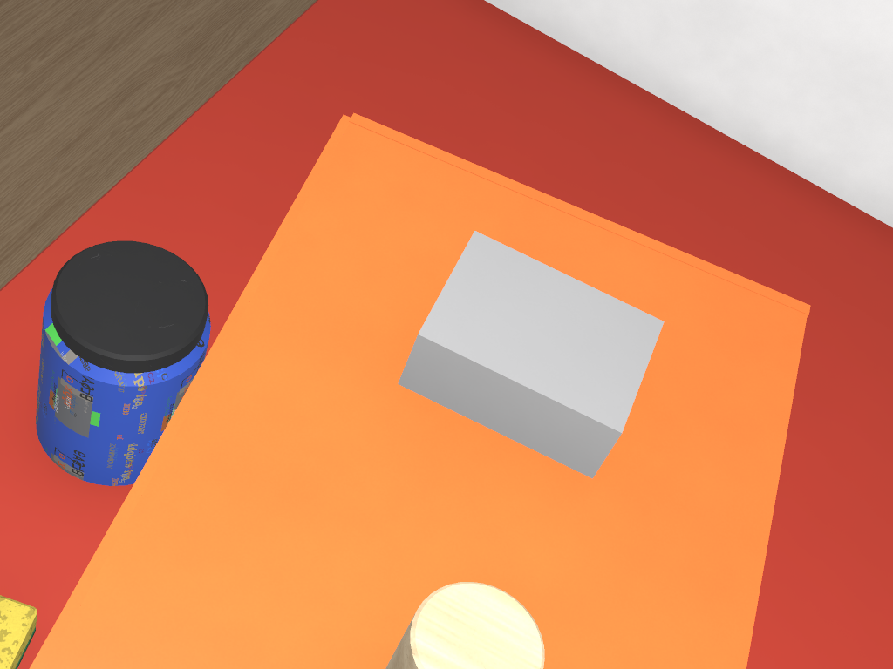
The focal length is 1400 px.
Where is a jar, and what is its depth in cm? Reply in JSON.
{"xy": [117, 357], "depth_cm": 72.8}
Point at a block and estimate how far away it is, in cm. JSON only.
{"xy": [533, 354], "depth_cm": 48.5}
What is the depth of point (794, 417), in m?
1.00
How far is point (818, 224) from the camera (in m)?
1.14
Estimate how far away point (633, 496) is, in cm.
49.6
